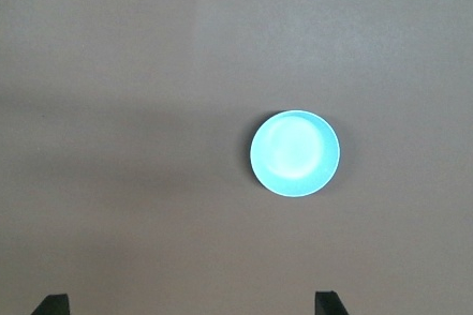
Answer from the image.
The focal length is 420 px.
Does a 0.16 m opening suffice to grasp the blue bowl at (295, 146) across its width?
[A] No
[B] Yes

[B]

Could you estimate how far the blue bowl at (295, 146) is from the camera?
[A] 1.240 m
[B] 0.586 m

[B]

